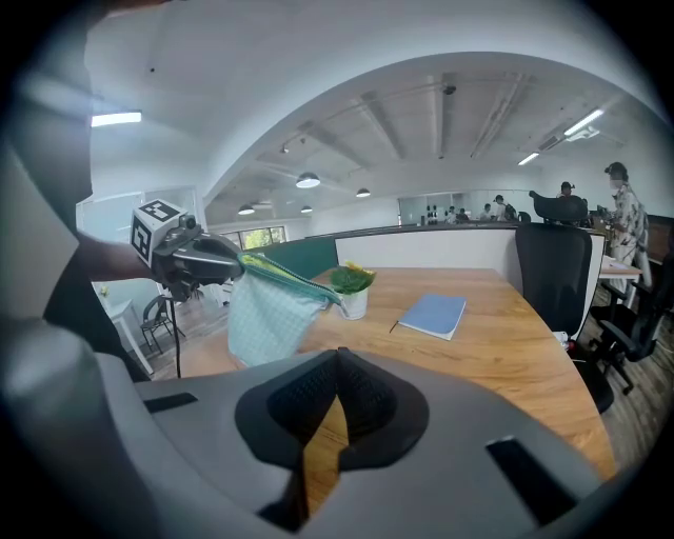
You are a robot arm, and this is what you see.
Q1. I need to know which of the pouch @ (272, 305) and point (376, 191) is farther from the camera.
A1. point (376, 191)

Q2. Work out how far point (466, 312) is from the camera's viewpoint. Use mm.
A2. 389 millimetres

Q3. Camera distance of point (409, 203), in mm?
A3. 5439 millimetres

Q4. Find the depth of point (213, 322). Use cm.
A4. 209.8 centimetres

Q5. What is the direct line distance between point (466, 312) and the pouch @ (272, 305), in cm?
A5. 50.8 centimetres

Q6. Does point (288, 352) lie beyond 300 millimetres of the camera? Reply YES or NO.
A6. NO

